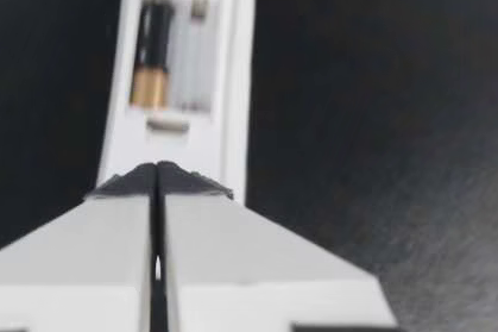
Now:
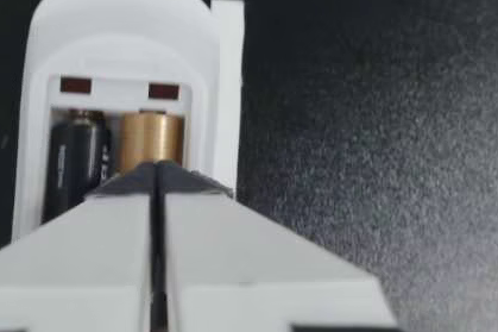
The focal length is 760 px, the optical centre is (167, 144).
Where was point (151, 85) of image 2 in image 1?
out of view
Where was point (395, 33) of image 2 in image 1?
out of view
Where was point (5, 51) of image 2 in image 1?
out of view
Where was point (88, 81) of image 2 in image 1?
out of view
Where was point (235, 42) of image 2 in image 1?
out of view
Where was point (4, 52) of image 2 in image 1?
out of view
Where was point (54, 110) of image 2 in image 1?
out of view
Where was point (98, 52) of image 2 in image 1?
out of view
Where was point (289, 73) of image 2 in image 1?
out of view
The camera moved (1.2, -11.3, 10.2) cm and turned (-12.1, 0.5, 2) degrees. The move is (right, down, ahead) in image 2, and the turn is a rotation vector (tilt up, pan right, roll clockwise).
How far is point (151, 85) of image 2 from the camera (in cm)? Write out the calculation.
Same point in image 1: out of view, so can't triangulate
Estimated depth ≈ 17.7 cm
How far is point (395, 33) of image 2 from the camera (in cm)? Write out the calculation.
Same point in image 1: out of view, so can't triangulate
Estimated depth ≈ 19.9 cm
